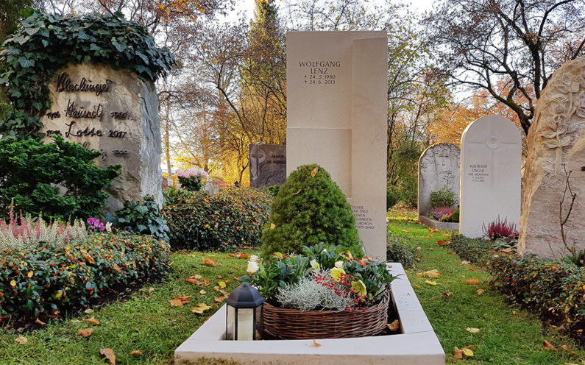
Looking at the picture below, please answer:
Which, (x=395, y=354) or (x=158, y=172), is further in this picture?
(x=158, y=172)

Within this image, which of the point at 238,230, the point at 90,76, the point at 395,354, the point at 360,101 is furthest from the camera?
the point at 238,230

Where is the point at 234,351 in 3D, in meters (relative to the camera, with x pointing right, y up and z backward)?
(-0.31, -0.91, -2.09)

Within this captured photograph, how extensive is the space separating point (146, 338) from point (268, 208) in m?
6.16

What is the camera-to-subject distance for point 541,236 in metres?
4.85

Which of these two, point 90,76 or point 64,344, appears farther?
point 90,76

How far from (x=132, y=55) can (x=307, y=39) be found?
9.26 ft

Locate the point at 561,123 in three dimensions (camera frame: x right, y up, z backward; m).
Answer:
(3.47, 0.75, -5.02)

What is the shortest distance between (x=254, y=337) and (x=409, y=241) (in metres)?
6.95

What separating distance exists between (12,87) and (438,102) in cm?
1466

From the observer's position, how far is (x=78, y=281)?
3.85 metres

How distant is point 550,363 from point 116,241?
15.3ft

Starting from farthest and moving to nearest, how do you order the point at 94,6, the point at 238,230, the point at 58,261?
the point at 94,6
the point at 238,230
the point at 58,261

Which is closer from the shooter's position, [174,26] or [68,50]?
[68,50]

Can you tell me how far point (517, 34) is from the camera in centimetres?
1568

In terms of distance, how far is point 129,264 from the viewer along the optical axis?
14.9ft

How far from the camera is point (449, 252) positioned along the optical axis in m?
7.70

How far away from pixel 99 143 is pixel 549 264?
21.0 ft

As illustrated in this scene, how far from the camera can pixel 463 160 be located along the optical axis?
8.94 metres

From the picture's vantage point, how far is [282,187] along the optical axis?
3895mm

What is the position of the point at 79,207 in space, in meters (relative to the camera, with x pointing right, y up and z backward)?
(-2.86, -0.33, -5.21)

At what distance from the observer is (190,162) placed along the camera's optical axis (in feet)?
83.8

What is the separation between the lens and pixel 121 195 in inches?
244
